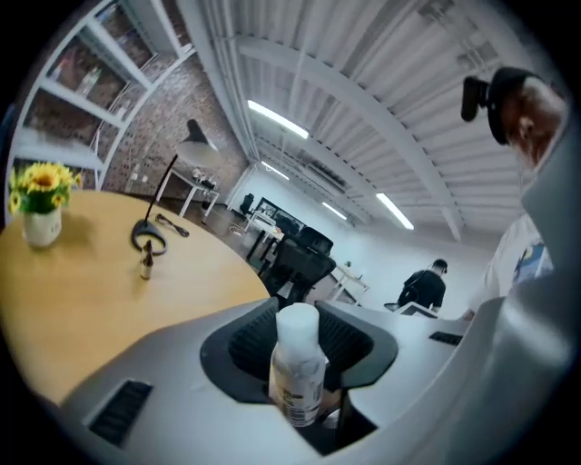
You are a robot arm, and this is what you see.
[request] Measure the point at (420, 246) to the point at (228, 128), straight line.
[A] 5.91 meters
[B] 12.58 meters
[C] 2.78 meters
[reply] A
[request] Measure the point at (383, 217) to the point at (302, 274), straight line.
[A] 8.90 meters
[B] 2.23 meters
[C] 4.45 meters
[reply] C
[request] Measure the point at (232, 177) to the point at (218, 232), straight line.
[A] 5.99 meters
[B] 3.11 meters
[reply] B
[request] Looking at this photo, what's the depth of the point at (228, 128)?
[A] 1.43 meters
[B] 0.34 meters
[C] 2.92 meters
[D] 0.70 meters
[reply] C
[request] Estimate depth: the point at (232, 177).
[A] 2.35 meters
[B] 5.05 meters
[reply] B
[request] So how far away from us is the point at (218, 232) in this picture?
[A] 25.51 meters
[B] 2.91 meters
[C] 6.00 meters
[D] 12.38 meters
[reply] B
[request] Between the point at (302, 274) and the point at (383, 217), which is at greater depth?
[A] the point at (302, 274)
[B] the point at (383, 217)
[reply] B
